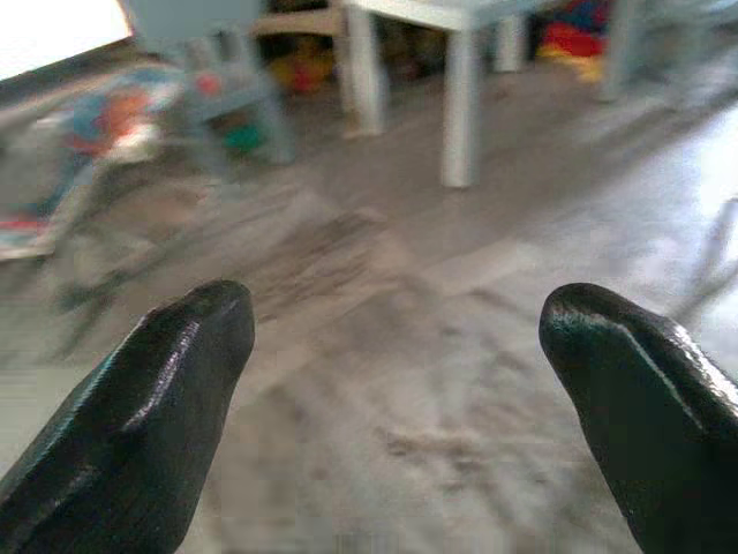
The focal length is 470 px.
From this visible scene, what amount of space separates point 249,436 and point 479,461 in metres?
0.417

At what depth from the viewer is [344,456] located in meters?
0.828

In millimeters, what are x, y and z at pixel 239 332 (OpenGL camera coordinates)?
(-27, -12, -94)

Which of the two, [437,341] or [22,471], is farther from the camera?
[437,341]

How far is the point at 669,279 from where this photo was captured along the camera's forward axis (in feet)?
3.220

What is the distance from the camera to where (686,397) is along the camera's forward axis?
62mm

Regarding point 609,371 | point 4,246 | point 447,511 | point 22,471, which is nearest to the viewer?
point 22,471

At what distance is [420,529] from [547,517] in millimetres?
208

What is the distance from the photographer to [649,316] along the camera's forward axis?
0.251ft

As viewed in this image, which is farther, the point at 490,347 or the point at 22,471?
the point at 490,347

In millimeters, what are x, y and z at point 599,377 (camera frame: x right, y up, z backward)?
(40, -18, -82)

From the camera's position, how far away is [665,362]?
0.067 metres

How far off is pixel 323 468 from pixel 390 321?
1.067ft

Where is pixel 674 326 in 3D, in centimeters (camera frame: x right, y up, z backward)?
(4.8, -0.8, -7.4)

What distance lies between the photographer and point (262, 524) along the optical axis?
790 millimetres

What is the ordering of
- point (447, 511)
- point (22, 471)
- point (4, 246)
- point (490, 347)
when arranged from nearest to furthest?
point (22, 471), point (447, 511), point (490, 347), point (4, 246)

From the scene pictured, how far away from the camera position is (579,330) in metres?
0.088

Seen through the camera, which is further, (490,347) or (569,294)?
(490,347)

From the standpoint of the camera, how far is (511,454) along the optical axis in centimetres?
80.4

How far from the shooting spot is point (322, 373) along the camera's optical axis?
36.80 inches

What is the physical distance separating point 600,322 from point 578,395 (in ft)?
0.058

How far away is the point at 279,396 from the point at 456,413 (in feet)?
1.108

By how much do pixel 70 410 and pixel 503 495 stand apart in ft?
2.741
